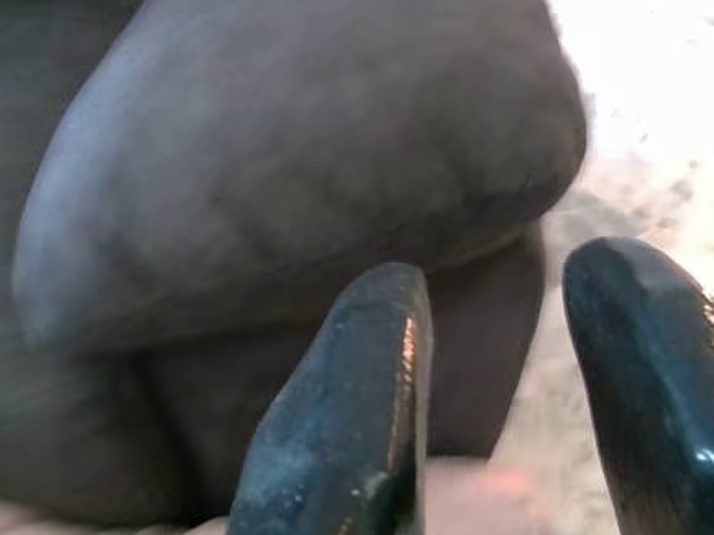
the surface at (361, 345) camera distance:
3 inches
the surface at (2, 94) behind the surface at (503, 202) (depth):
8 inches
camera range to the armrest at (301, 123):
10 inches
